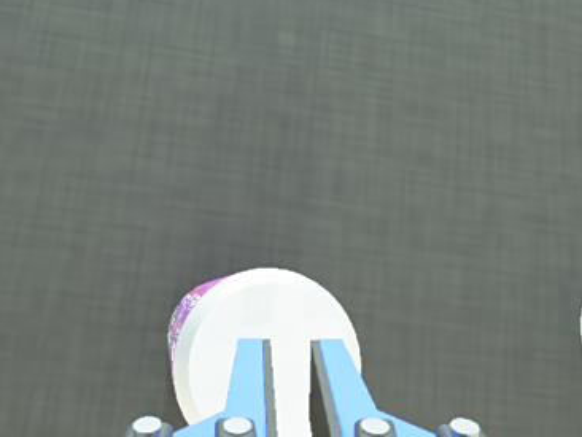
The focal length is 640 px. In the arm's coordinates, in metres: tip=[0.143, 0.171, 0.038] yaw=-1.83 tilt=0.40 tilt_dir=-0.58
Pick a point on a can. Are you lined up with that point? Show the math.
Can: pixel (253, 315)
Where the gripper would land: (270, 366)
Offset right in the image ~ -0.005 m
Offset up in the image ~ 0.013 m
Image right, in the arm's axes = (cos(yaw), sin(yaw)) = (cos(-1.83), sin(-1.83)) = (-0.256, -0.967)
Image up, in the arm's axes = (-sin(yaw), cos(yaw)) = (0.967, -0.256)
Move = offset right * image right + offset up * image up = -0.005 * (-0.256, -0.967) + 0.013 * (0.967, -0.256) = (0.014, 0.002) m
New position = tip + move = (0.143, 0.171) + (0.014, 0.002) = (0.157, 0.173) m
Length of the move = sqrt(0.014**2 + 0.002**2) = 0.014 m
Lined up (within 0.02 m)? 0.014 < 0.02, so yes
